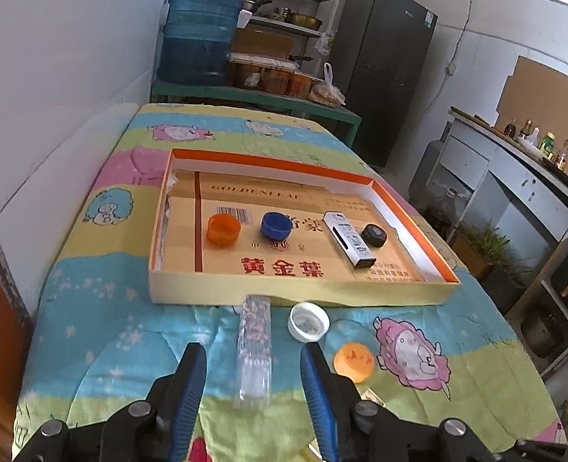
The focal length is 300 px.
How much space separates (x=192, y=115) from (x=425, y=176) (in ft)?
5.156

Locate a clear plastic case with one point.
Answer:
[255, 352]

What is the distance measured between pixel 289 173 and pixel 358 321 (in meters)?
0.238

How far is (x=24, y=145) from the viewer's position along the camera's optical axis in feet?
0.483

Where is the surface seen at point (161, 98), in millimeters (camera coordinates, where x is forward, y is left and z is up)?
(960, 423, 491)

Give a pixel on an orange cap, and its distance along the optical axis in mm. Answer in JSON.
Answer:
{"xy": [223, 229], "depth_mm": 272}

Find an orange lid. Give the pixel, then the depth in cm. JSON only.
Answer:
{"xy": [354, 361], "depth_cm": 19.3}

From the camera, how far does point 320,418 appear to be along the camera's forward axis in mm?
80

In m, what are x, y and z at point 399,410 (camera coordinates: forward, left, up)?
(0.178, -0.087, -0.124)

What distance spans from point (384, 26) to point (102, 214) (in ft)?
7.292

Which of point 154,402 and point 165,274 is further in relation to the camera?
point 165,274

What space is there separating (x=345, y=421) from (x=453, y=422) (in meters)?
0.033

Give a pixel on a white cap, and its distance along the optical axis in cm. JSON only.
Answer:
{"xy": [309, 320], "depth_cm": 21.9}

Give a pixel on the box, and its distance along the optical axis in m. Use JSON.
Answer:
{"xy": [308, 293], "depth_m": 0.228}

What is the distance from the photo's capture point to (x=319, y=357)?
0.339 feet

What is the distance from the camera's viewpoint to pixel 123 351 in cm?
16.1

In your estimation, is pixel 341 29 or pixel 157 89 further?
pixel 341 29

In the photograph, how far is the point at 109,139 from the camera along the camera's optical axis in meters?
0.392

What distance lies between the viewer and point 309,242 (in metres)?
0.311

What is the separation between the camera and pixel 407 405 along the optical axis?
184 mm

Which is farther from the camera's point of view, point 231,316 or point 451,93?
point 451,93

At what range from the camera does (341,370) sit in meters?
0.192
